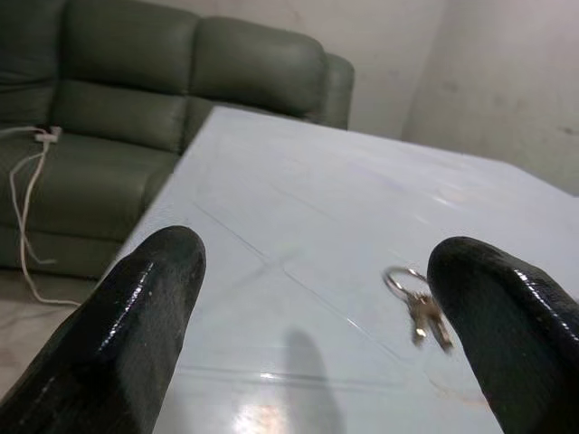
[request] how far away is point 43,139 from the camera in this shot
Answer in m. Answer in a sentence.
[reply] Looking through the camera, point 43,139 is about 1.115 m away.
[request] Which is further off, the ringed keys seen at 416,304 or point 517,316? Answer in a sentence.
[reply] Ranking the ringed keys seen at 416,304 and point 517,316 by depth, the farther comes out as the ringed keys seen at 416,304.
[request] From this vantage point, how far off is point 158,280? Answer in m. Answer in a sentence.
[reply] Point 158,280 appears at a camera distance of 0.072 m.
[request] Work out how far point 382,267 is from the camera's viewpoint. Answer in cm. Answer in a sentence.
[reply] The distance between the lens and point 382,267 is 29.8 cm.
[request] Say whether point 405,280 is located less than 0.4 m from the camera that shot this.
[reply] yes
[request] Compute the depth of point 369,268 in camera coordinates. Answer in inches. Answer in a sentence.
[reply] Point 369,268 is at a depth of 11.5 in.
